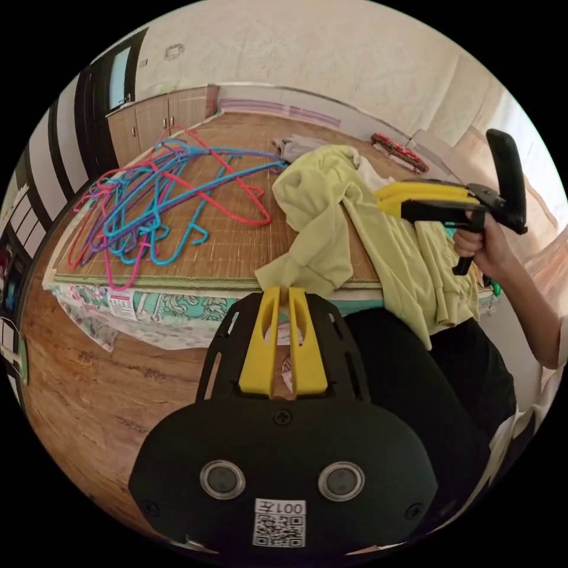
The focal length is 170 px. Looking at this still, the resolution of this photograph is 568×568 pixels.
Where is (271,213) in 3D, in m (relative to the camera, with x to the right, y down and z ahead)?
(-0.026, -0.128, 0.266)

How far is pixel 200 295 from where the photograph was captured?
178 millimetres

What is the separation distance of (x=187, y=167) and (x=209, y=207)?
0.223 meters

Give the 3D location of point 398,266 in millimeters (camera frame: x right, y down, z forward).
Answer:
(188, -37, 243)

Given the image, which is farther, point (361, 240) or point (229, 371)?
point (361, 240)

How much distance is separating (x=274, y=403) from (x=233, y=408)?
0.015m

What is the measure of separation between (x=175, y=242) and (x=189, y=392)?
650 millimetres

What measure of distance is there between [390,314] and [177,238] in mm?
349

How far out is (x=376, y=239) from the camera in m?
0.271

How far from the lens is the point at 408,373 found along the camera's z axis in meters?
0.170

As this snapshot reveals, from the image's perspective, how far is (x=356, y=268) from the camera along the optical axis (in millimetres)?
244

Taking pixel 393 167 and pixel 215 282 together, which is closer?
pixel 215 282

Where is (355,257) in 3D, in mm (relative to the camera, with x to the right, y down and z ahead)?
(113, -52, 257)

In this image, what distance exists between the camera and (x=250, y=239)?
22.9 cm

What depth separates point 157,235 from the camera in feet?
0.641

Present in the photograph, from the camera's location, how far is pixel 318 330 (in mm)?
86

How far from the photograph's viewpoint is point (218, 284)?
0.612 feet

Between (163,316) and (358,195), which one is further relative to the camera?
(358,195)

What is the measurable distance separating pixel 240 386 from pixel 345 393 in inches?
1.72

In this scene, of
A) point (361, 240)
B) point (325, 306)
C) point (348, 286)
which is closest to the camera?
point (325, 306)

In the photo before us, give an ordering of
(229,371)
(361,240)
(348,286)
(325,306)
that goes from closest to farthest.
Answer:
(229,371) → (325,306) → (348,286) → (361,240)

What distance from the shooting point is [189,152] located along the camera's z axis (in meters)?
0.241

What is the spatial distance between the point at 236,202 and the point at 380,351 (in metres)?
0.337
